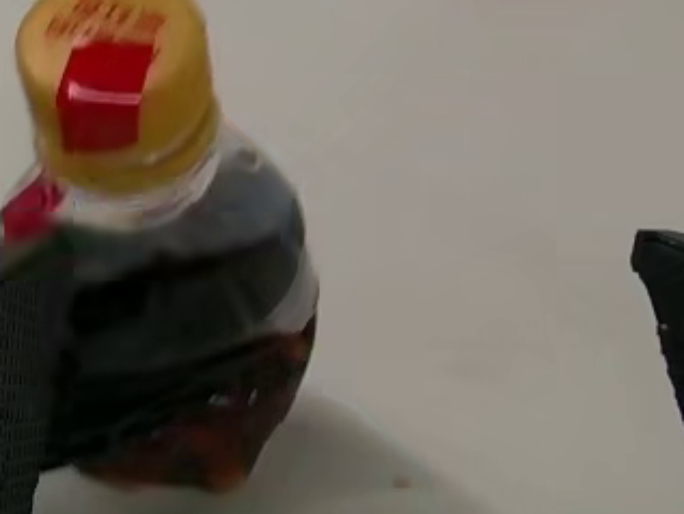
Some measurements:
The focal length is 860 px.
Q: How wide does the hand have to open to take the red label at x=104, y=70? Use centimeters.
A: Just about 1.1 centimeters.
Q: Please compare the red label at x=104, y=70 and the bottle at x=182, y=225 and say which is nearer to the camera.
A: Closer: the red label
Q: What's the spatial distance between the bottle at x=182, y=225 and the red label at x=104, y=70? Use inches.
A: It's about 1.5 inches.
